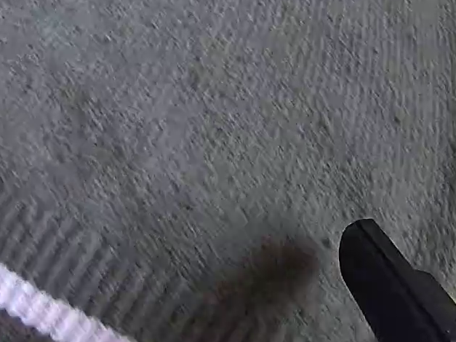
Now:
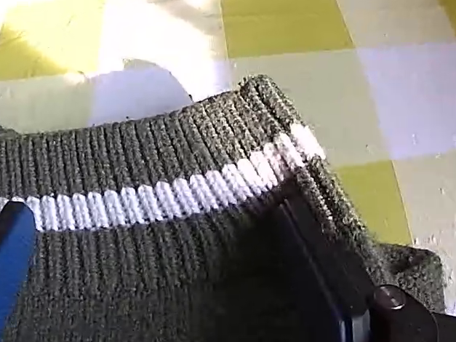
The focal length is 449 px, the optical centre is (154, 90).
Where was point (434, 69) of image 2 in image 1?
out of view
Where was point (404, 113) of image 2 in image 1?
out of view
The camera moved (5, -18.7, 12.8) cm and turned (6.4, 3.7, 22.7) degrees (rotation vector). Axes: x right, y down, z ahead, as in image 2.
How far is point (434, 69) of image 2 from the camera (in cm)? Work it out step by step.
Same point in image 1: out of view, so can't triangulate
Depth by eye ≈ 16.6 cm
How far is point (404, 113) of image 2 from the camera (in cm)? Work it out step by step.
Same point in image 1: out of view, so can't triangulate
Depth by eye ≈ 15.6 cm
